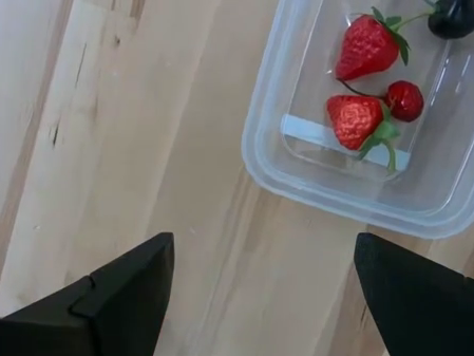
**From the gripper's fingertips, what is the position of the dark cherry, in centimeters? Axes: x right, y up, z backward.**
[10.8, 11.3, -7.6]

